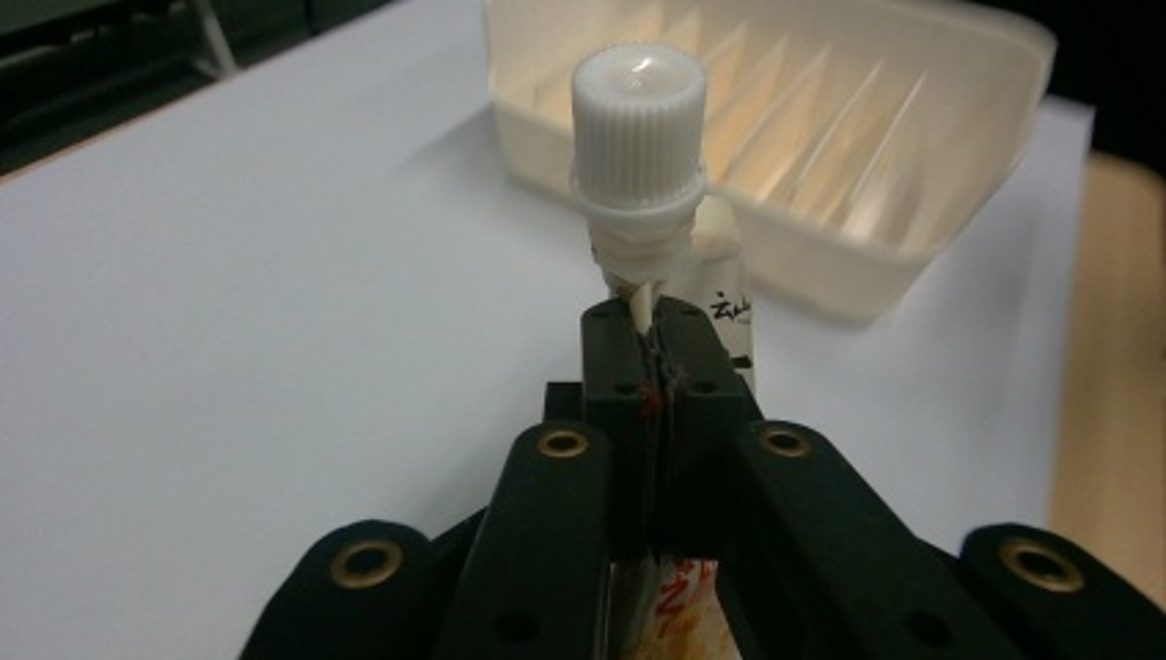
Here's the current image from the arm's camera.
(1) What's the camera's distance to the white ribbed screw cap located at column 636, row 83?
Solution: 7 centimetres.
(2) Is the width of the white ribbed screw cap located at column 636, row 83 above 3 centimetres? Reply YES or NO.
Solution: NO.
